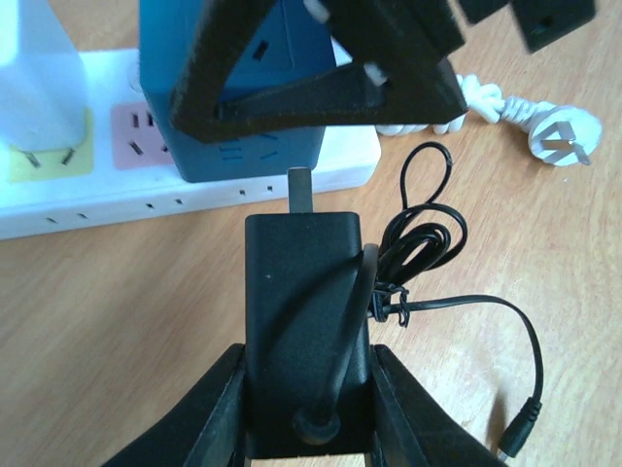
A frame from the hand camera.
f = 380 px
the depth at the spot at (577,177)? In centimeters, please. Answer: 22.1 centimetres
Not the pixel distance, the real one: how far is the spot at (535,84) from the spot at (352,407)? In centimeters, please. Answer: 24.7 centimetres
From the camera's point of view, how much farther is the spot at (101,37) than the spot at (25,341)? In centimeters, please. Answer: 5.4 centimetres
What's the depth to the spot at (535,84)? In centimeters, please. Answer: 24.0 centimetres
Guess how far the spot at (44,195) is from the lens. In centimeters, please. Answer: 15.4 centimetres
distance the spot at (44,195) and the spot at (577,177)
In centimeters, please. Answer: 27.5 centimetres
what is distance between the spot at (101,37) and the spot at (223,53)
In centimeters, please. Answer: 18.2 centimetres
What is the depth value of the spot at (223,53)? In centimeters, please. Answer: 8.4 centimetres
